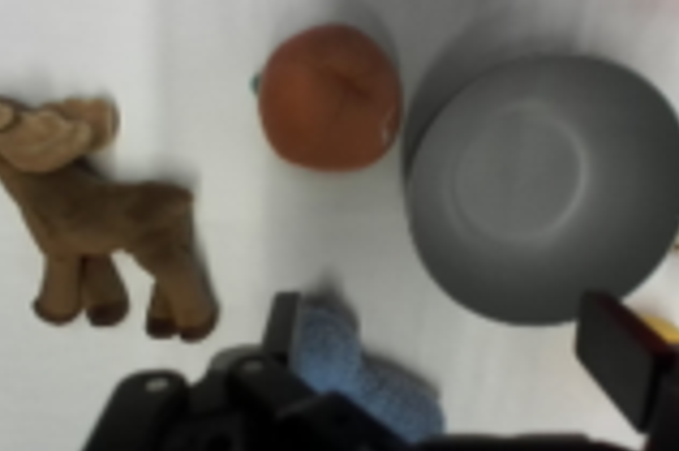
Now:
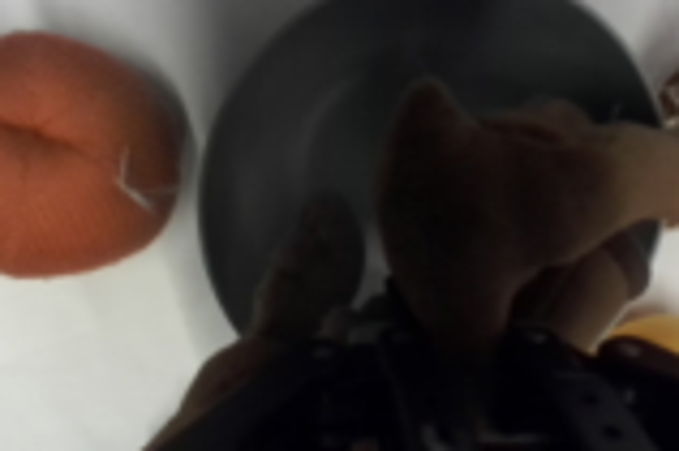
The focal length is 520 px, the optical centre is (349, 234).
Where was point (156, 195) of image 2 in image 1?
[392, 138]
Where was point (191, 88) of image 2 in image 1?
[408, 82]
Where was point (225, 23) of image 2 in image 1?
[443, 50]
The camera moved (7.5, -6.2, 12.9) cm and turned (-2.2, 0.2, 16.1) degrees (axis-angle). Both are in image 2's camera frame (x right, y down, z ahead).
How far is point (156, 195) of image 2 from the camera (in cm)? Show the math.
In image 1: (392, 138)
Lens distortion: small
Without the rotation = (392, 138) rotated by (2.2, -0.2, -16.1) degrees = (359, 109)
Disparity in x = 359 - 156 = 203 px
Pixels from centre = 359 - 349 = 10 px
Depth = (focal length * move right - pixels from centre * move ahead) / disparity = (520 * 7.5 - 10 * 12.9) / 203 = (3900 - 129) / 203 = 3771 / 203 = 18.6 cm
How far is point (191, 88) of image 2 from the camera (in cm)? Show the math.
In image 1: (408, 82)
Lens distortion: small
Without the rotation = (408, 82) rotated by (2.2, -0.2, -16.1) degrees = (359, 50)
Disparity in x = 359 - 191 = 168 px
Pixels from centre = 359 - 349 = 10 px
Depth = (focal length * move right - pixels from centre * move ahead) / disparity = (520 * 7.5 - 10 * 12.9) / 168 = (3900 - 129) / 168 = 3771 / 168 = 22.4 cm
